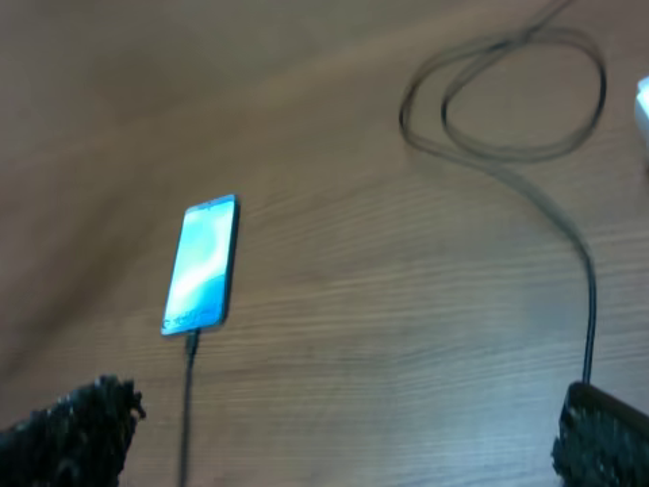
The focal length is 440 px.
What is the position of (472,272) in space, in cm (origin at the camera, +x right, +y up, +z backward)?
(12.2, -2.4, -35.5)

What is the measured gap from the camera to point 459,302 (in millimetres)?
347

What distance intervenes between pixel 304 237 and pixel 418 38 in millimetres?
308

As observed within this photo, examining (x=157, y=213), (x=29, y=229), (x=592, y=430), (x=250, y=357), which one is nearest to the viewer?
(x=592, y=430)

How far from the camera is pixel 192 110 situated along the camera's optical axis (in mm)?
679

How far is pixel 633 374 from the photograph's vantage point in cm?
27.1

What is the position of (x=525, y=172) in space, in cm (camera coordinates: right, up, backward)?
(18.1, 6.4, -38.5)

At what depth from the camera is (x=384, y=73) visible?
1.778 feet

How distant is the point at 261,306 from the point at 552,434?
26.4cm

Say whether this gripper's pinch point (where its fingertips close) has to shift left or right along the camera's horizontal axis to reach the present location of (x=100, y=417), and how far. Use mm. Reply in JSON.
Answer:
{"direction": "left", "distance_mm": 48}

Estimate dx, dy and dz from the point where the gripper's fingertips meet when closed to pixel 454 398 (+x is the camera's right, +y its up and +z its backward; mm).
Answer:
(89, -77, -215)

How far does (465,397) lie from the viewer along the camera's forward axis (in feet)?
1.01

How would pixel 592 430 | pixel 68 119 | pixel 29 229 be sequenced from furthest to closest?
1. pixel 68 119
2. pixel 29 229
3. pixel 592 430

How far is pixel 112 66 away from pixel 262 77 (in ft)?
0.76

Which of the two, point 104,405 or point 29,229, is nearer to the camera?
point 104,405

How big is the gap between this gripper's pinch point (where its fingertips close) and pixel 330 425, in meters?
0.27

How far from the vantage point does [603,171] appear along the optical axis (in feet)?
1.16

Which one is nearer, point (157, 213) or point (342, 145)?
point (342, 145)

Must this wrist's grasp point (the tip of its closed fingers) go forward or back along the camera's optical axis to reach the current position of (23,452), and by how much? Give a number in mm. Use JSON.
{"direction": "back", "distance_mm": 28}

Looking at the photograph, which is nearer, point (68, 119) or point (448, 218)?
point (448, 218)

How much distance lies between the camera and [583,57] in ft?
1.40

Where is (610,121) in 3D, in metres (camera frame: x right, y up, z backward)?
(0.257, 0.110, -0.375)

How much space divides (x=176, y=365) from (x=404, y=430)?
23.2 centimetres

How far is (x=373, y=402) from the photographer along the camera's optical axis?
0.33 metres

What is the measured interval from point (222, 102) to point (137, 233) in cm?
23.2

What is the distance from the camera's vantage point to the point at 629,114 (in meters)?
0.37

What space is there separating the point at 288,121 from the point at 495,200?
0.974 ft
